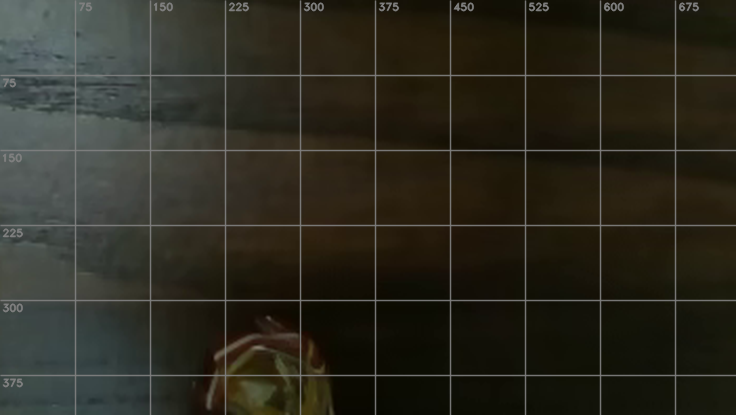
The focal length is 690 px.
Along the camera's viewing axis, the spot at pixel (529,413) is 95 millimetres out.
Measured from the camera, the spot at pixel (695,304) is 92 millimetres away.
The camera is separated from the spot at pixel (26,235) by 79 millimetres.
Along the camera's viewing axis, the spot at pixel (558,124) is 82 millimetres out.
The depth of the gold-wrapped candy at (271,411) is 80 millimetres.
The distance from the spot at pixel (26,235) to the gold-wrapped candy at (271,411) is 37 millimetres.
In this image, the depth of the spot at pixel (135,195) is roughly 79 millimetres.
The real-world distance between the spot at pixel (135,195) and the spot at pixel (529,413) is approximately 60 millimetres.
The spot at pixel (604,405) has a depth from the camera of 96 millimetres.
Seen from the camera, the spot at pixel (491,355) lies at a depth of 91 millimetres.
